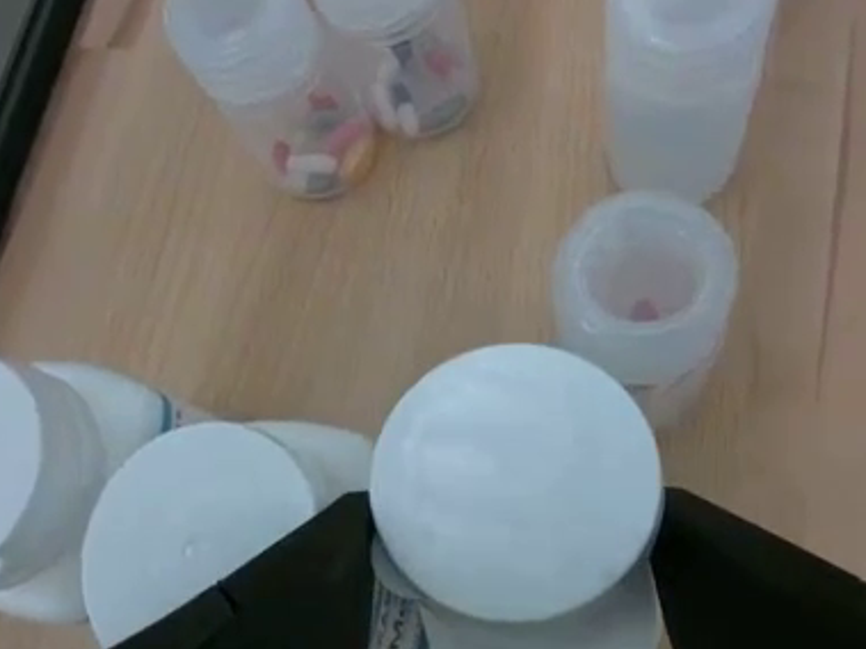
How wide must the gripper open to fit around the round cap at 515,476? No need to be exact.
About 4 cm
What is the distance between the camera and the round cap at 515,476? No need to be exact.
About 10 cm
